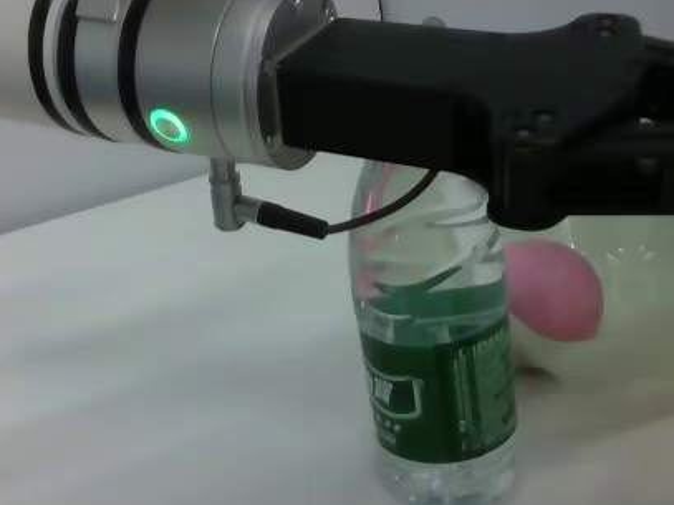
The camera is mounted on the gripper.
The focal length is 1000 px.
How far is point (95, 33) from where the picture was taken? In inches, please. 12.8 inches
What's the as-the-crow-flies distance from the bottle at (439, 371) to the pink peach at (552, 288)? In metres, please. 0.115 metres
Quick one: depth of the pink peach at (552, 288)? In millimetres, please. 468 millimetres
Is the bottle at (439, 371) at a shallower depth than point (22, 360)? yes
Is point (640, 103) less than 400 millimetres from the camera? yes
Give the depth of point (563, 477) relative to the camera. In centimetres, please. 42.0 centimetres
